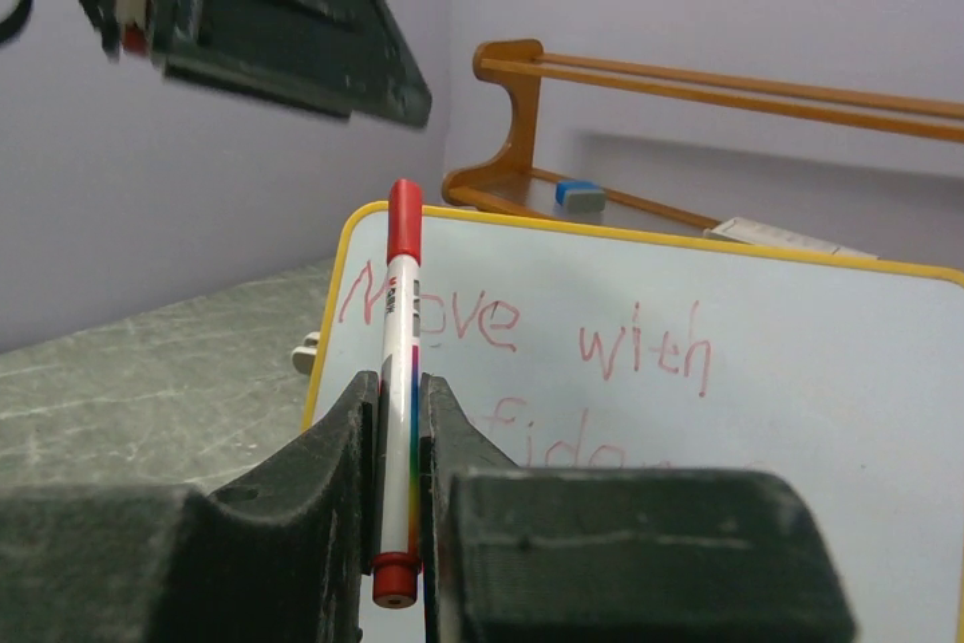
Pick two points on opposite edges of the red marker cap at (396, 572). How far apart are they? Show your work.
True size ≈ 1.0 cm
Endpoints: (396, 552), (396, 608)
Size in the image = 608 − 552 = 56 px
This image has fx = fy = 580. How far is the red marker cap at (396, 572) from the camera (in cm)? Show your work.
Distance = focal length × true size ÷ size in the image = 580 × 1.0 ÷ 56 = 10.4 cm
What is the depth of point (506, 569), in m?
0.03
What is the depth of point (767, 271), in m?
0.31
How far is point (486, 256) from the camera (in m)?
0.34
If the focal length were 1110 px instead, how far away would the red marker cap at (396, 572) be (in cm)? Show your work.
Distance = focal length × true size ÷ size in the image = 1110 × 1.0 ÷ 56 = 19.8 cm
